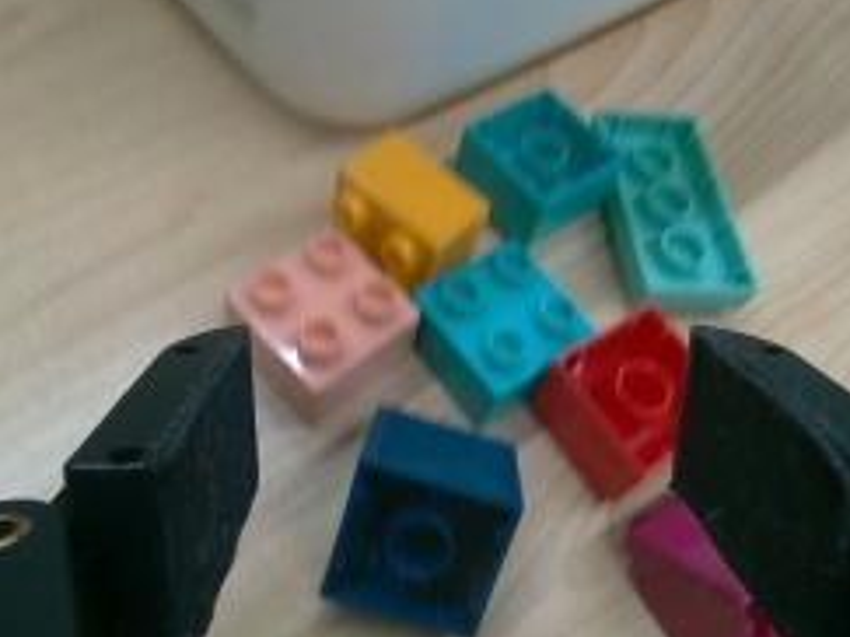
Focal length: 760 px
Operator: To make the turquoise brick near [501, 320] bump the magenta brick near [722, 635] by a sideways shove, should the shove go leftward or rightward, as the camera sees it?
A. rightward B. leftward
Robot: A. rightward
Operator: In a top-to-bottom list of what's in the photo, would the pink brick near [330, 316] be placed after the magenta brick near [722, 635]?
A. no B. yes
Robot: A. no
Operator: Would moving the magenta brick near [722, 635] rightward in the camera view bring it horizontally closer to the pink brick near [330, 316]?
A. yes B. no
Robot: B. no
Operator: If a scanner moves across this frame right to left, which of the turquoise brick near [501, 320] or the pink brick near [330, 316] gets scanned earlier?
A. the turquoise brick B. the pink brick
Robot: A. the turquoise brick
